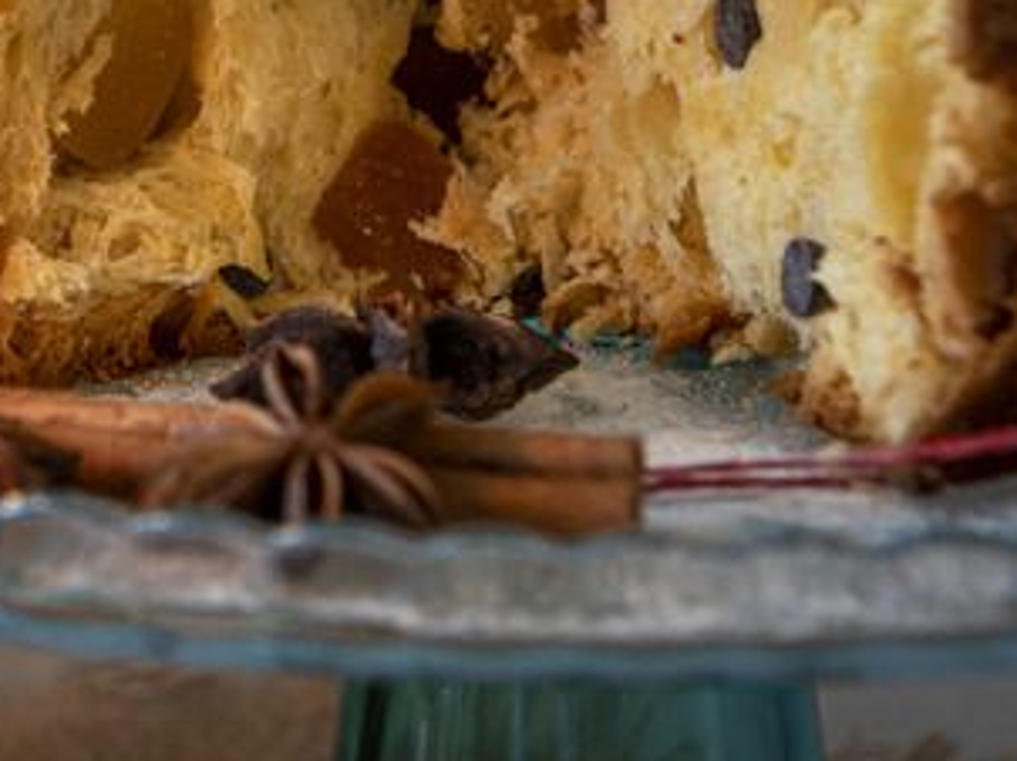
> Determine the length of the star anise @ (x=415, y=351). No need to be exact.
roughly 3 cm
